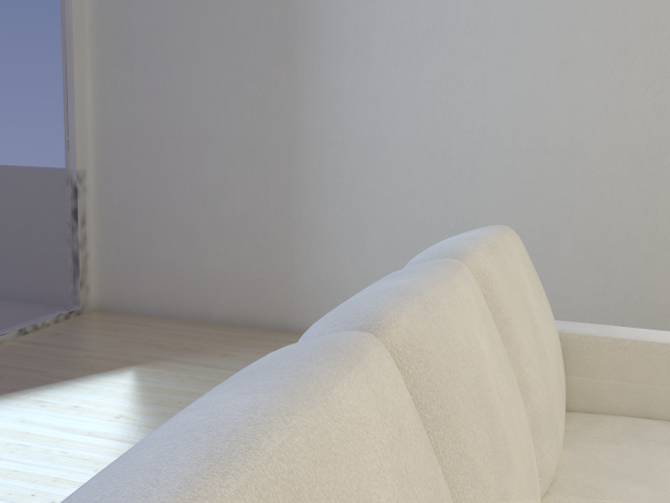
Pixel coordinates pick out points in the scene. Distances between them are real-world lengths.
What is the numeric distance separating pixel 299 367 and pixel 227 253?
12.1 feet

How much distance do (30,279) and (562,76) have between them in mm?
2677

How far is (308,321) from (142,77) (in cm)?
151

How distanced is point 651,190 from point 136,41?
258cm

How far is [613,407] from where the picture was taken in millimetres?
2232

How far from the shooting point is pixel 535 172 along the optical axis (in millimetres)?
3986

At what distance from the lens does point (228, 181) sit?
14.6 ft

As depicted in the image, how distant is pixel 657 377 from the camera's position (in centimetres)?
219

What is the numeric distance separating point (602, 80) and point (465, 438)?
3022 millimetres

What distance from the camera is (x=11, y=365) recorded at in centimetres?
373

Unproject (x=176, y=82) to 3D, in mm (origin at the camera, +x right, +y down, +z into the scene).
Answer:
(-800, -854, 4458)

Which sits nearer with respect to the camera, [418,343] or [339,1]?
[418,343]

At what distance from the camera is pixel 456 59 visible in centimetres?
402

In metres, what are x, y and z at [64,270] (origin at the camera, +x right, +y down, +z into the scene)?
(-1.42, 0.10, 4.57)

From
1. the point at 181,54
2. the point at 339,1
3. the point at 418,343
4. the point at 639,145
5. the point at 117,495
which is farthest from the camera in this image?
the point at 181,54

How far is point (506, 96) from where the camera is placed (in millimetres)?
3976

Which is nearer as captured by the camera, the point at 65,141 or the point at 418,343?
the point at 418,343

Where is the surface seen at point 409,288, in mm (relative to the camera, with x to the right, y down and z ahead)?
(106, 53, 1265)

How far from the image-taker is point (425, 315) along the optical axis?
3.92 ft

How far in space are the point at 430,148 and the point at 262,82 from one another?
2.93 feet

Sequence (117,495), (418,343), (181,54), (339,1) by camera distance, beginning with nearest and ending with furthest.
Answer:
(117,495) → (418,343) → (339,1) → (181,54)

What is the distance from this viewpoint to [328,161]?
14.0ft

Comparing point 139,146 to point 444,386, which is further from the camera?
point 139,146
